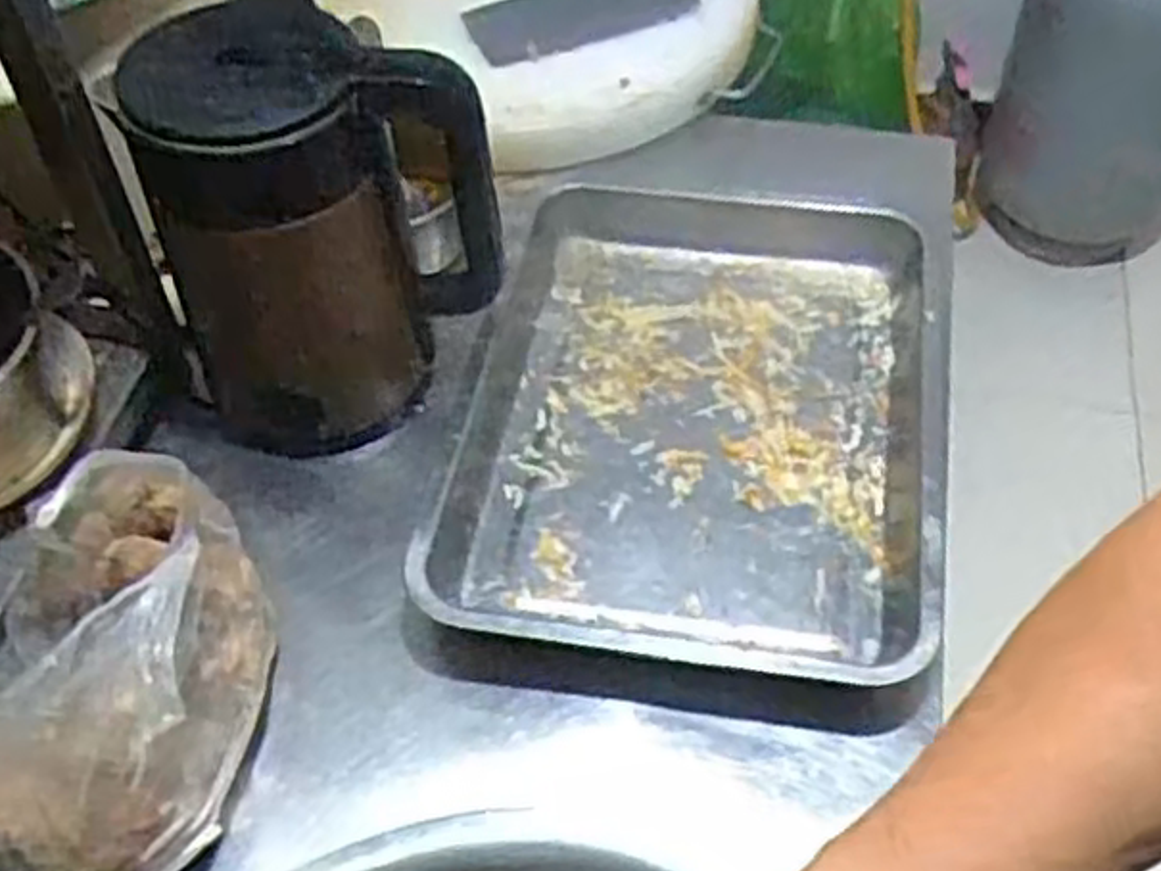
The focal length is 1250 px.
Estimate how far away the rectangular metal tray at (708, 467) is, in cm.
80.1
